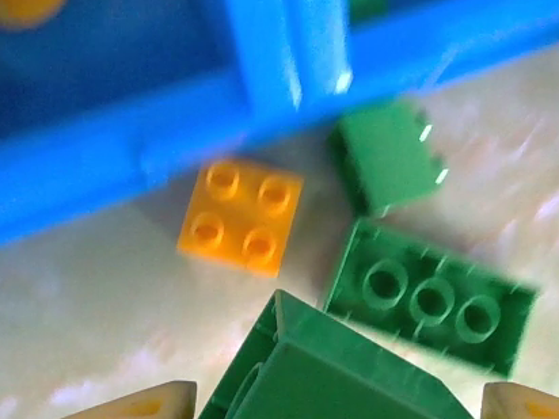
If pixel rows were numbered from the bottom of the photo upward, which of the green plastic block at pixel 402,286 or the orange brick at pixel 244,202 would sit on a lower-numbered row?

the green plastic block

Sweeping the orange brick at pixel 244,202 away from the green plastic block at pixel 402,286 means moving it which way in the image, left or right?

left

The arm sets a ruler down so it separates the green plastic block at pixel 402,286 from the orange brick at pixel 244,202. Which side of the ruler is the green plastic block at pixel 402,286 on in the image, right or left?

right

